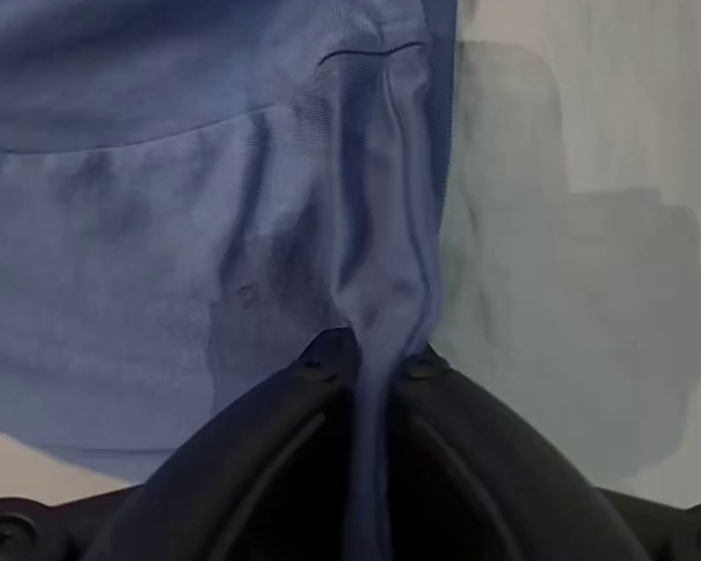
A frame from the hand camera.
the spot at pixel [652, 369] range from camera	13.0 centimetres
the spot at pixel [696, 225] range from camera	11.9 centimetres
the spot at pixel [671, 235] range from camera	12.1 centimetres
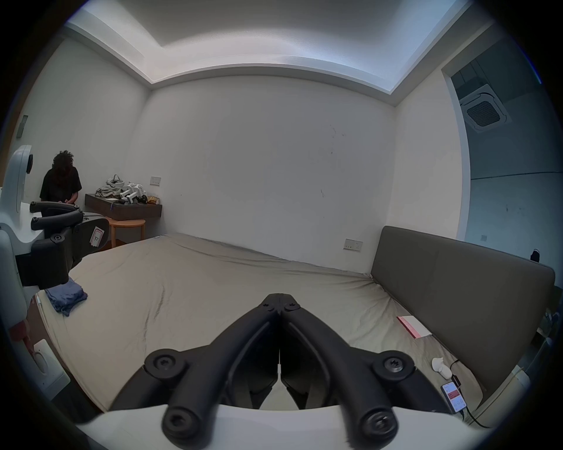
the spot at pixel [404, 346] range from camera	47.1 centimetres
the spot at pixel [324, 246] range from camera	147.1 centimetres
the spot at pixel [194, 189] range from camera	149.3 centimetres
